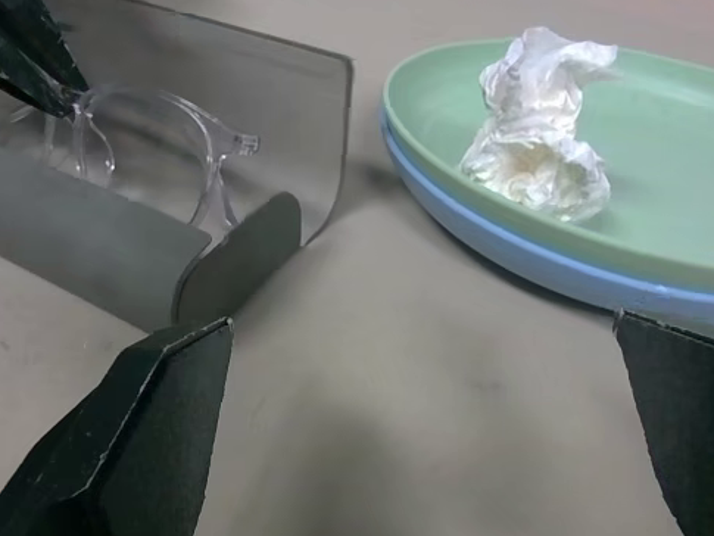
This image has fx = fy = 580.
For this image, is the open grey case at pixel x=128, y=139 less than 0.5 m away from the camera? (yes/no)
Answer: yes
i need the depth for the point at x=105, y=435
Round it.
Answer: 0.06 m from the camera.
What's the z-distance of the point at x=429, y=81 from the camera? Round it.
Answer: The point at x=429, y=81 sits about 0.24 m away.
From the camera's point of view, is the light blue plate at pixel x=585, y=274 or the mint green plate at pixel x=689, y=155 farther away?
Answer: the mint green plate
The point at x=218, y=337 or the point at x=515, y=212: which one is nearer the camera?
Answer: The point at x=218, y=337 is closer.
Let me know the depth of the point at x=293, y=461. Round it.
Answer: 0.13 m or so.
Camera-to-point at x=415, y=410 range? Round it.
Answer: The point at x=415, y=410 sits about 0.14 m away.
